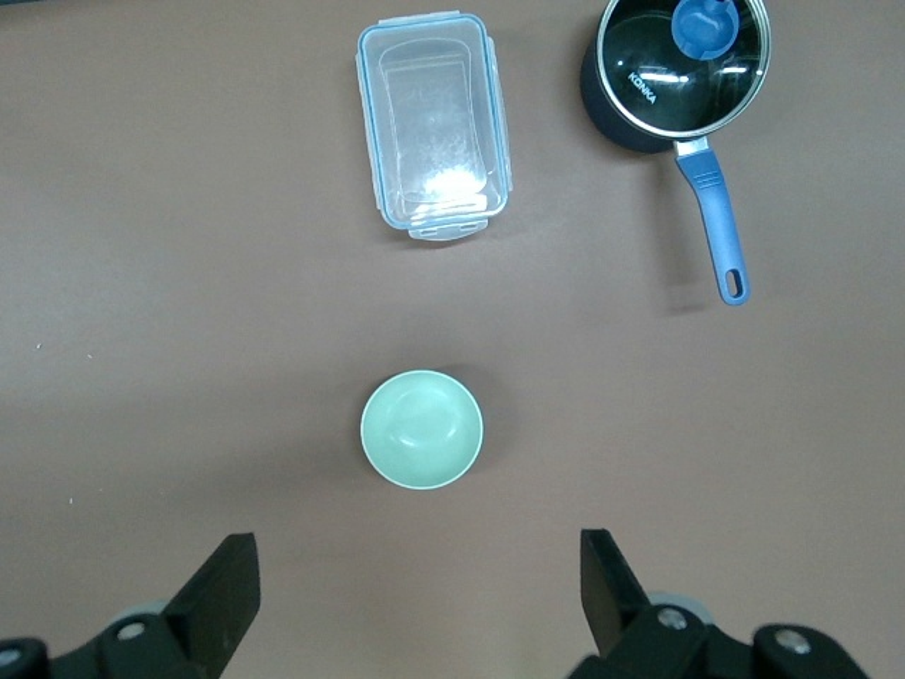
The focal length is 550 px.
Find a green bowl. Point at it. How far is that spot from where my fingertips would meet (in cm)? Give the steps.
Where the fingertips would meet: pixel (420, 541), depth ≈ 16.4 cm
Green bowl: pixel (422, 425), depth ≈ 63.9 cm
Forward = object depth - fingertip depth = 63.9 - 16.4 = 47.5 cm
Right of the fingertips ≈ -2.9 cm
Down from the fingertips ≈ 3.7 cm
Distance = sqrt(forward^2 + right^2 + down^2) = sqrt(47.5^2 + (-2.9)^2 + 3.7^2) = 47.7 cm
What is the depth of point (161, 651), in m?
0.10
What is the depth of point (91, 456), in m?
0.64
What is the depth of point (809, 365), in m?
0.65
